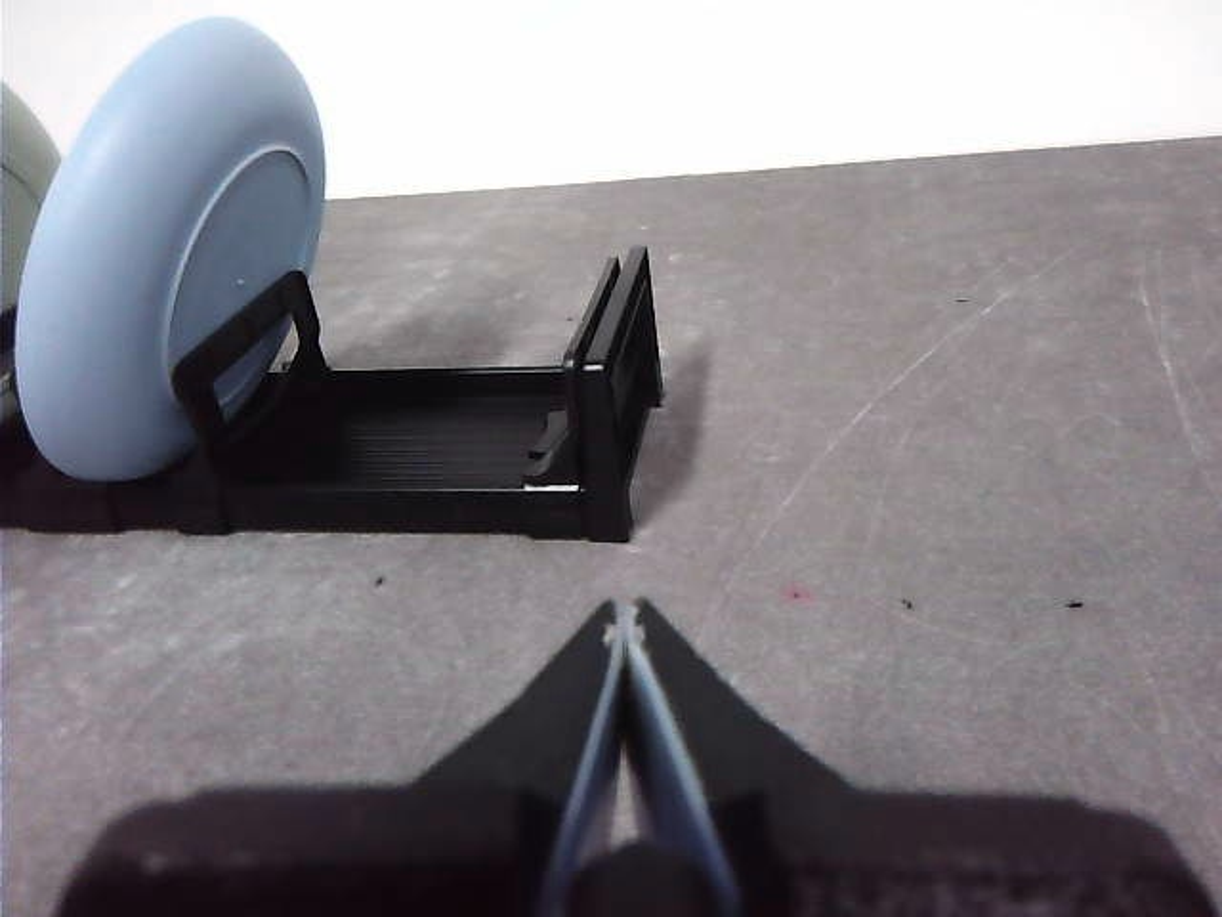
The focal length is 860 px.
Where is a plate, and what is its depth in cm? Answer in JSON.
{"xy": [184, 199], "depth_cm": 29.9}
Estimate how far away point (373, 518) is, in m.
0.360
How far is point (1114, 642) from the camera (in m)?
0.271
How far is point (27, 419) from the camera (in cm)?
30.1
